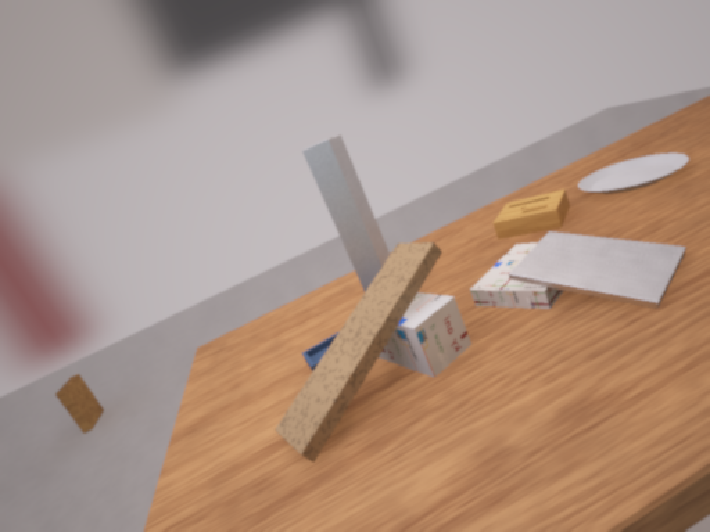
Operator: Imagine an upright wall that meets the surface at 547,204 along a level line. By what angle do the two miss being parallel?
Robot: Approx. 89°.
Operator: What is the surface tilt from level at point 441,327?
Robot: Approx. 90°.
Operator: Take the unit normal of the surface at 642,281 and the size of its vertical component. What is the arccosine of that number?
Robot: Approx. 14°.
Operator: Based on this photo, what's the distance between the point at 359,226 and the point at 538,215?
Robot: Approx. 0.249 metres.
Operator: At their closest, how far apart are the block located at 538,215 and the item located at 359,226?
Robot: Approx. 0.155 metres.
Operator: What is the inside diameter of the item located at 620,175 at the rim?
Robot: Approx. 0.133 metres.
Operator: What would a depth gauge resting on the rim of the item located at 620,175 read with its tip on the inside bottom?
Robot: Approx. 0.010 metres.
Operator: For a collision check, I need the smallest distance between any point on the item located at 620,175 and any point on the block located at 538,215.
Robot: Approx. 0.027 metres.
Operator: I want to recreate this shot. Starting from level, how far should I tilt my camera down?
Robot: Approx. 16°.
